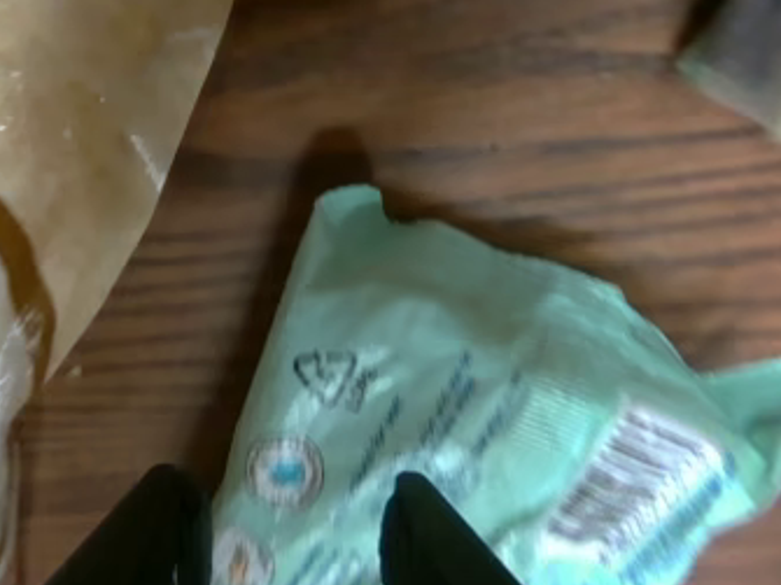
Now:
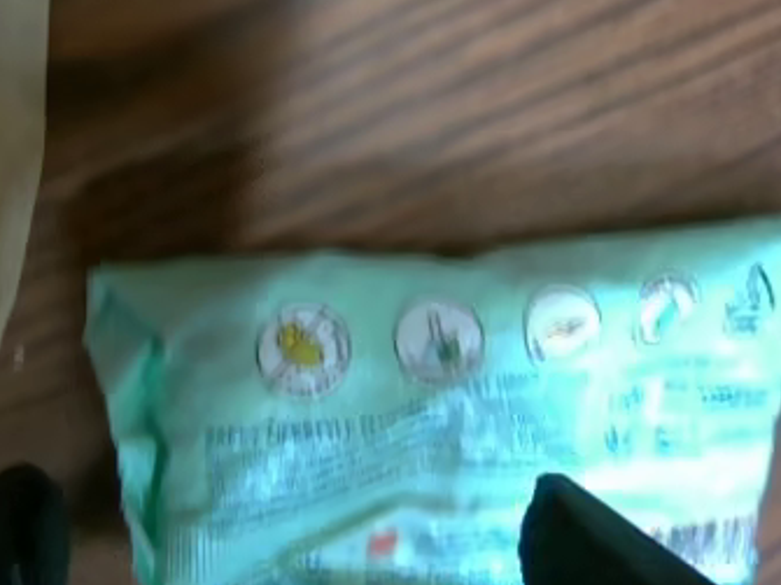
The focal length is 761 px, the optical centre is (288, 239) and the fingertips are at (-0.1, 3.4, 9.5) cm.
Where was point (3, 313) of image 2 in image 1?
[74, 337]
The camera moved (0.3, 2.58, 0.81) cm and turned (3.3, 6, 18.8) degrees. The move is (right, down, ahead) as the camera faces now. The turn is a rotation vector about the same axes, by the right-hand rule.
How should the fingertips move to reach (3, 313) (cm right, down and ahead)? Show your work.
Match in image 1: (74, 337)
Lens distortion: small
Corrected for the turn = (74, 337) rotated by (-3.3, -6, -18.8) degrees = (36, 466)
Disparity in y = 466 - 313 = 153 px
Pixels from centre = 466 - 239 = 227 px
Depth = (focal length * move down - pixels from centre * move ahead) / disparity = (761 * 2.58 - 227 * 0.81) / 153 = (1963.38 - 183.87) / 153 = 1779.51 / 153 = 11.6 cm
Right of the camera = (x - centre x) * depth / focal length = (3 - 288) * 11.6 / 761 = -4.3 cm
Down from the camera = (y - centre y) * depth / focal length = (313 - 239) * 11.6 / 761 = 1.1 cm
Offset = (right, down, depth) - fingertips = (-4.3, 1.1, 11.6) - (-0.1, 3.4, 9.5) = (-4.2, -2.3, 2.1) cm
Between the fingers? no
